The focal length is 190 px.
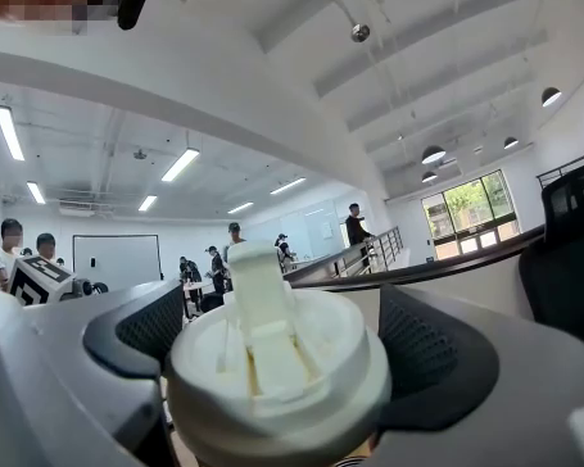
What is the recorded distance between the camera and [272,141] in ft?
5.432

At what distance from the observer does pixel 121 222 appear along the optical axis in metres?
4.559

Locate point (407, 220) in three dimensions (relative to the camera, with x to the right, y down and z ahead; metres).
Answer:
(3.950, -0.343, 6.160)

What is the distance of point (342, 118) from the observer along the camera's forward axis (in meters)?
3.894

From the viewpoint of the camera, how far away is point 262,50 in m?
1.742

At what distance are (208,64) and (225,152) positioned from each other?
303.5cm

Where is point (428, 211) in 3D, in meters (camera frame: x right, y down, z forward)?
(4.546, -0.587, 5.777)

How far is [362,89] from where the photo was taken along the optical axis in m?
2.996

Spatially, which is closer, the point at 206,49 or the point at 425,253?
the point at 206,49

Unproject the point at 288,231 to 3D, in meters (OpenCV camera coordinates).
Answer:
(-0.122, -0.056, 6.256)

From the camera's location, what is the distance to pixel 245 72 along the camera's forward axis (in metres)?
1.471

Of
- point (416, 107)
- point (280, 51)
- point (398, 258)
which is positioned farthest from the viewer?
point (398, 258)

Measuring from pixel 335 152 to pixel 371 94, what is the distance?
1710 millimetres

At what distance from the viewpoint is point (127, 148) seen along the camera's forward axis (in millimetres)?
2834

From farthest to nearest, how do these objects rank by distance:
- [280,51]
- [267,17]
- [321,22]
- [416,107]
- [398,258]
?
[398,258] → [416,107] → [280,51] → [321,22] → [267,17]

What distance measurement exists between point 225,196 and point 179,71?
609.3 centimetres

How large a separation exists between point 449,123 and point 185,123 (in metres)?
6.639

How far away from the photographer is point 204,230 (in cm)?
634.1

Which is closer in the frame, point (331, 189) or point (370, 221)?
point (370, 221)

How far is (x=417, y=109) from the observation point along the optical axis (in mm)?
3617

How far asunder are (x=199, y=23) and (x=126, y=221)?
571.0 cm

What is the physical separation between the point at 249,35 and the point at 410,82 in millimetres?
3351

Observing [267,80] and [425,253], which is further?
[425,253]
